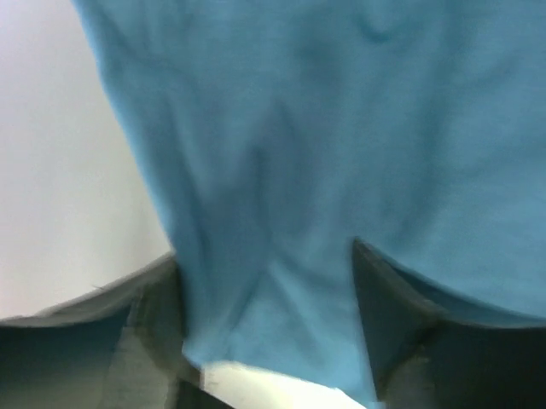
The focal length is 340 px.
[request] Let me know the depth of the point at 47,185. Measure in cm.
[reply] 17.8 cm
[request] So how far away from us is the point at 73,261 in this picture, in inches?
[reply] 7.9 in
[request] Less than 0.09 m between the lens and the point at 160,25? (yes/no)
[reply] no
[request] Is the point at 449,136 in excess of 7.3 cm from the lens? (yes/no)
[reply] yes
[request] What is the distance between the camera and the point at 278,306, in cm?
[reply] 17.0 cm
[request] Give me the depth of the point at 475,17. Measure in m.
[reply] 0.116 m
